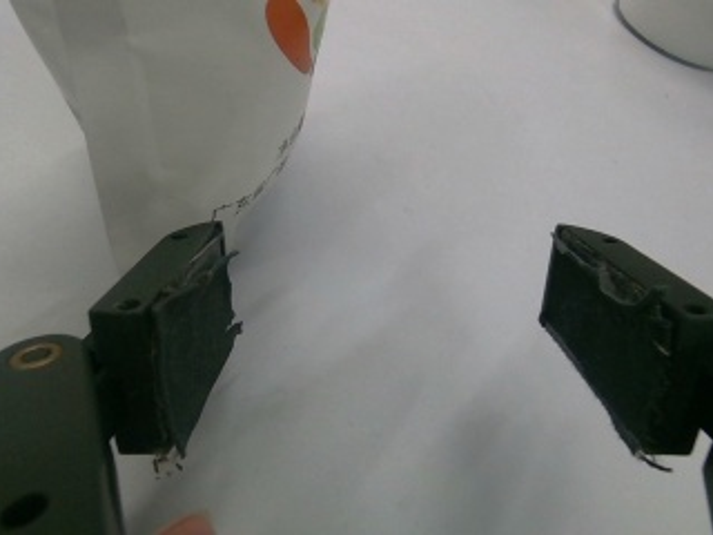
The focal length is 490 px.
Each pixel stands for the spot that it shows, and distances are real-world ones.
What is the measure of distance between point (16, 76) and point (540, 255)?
0.169m

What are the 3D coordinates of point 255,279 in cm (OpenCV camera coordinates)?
(-2.6, 0.3, 12.4)

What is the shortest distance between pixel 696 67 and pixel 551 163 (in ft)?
0.508

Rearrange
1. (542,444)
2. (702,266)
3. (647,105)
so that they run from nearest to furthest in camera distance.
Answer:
(542,444), (702,266), (647,105)

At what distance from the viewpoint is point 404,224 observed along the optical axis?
147mm

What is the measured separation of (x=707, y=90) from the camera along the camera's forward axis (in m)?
0.249

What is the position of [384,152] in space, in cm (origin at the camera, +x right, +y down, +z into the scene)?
(0.9, -3.9, 16.3)

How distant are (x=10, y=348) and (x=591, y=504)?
0.396ft

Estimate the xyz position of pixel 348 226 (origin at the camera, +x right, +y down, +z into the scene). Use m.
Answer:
(-0.002, -0.012, 0.141)

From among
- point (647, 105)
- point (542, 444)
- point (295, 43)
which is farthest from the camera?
point (647, 105)

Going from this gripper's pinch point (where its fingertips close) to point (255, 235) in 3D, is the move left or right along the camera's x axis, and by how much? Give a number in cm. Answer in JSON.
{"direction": "left", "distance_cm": 3.2}

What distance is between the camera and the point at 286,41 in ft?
0.295

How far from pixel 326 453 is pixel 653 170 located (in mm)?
177

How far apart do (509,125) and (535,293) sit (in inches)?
3.09

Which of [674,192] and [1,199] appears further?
[674,192]

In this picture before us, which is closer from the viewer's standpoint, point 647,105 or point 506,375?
point 506,375

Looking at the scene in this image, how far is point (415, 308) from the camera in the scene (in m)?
0.131

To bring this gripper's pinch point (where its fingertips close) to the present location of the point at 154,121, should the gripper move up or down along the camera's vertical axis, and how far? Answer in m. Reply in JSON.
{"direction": "up", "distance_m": 0.022}

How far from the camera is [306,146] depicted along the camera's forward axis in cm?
15.6

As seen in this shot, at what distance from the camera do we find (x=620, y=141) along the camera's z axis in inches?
7.98

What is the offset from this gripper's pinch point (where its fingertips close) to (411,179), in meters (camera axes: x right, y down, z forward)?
(0.013, -0.024, 0.051)

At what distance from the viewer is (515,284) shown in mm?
144

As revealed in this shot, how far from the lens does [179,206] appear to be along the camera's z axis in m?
0.091

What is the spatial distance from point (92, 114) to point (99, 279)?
0.046m

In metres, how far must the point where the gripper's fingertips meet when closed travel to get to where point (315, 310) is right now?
0.027

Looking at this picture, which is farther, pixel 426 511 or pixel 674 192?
pixel 674 192

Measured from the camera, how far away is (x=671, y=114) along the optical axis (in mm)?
226
